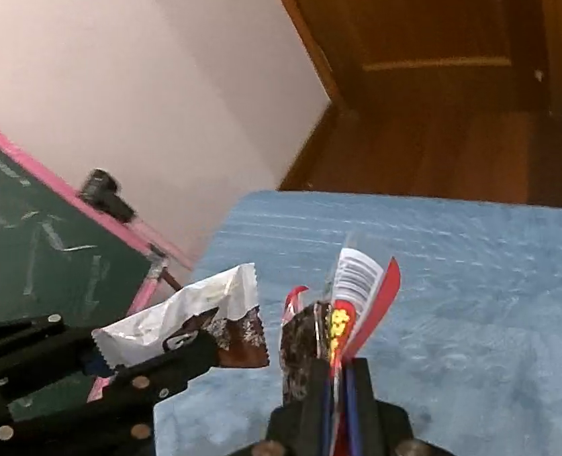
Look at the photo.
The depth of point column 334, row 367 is 0.12 meters.
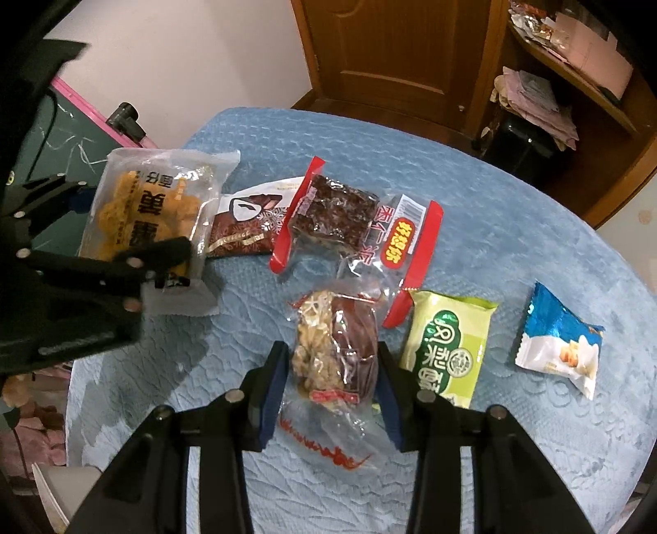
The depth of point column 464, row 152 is 0.96 meters.
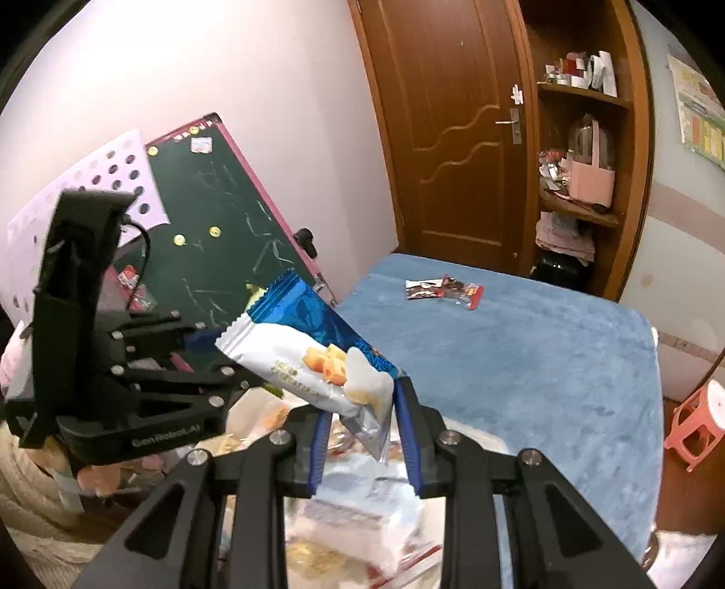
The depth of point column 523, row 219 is 1.32 meters.
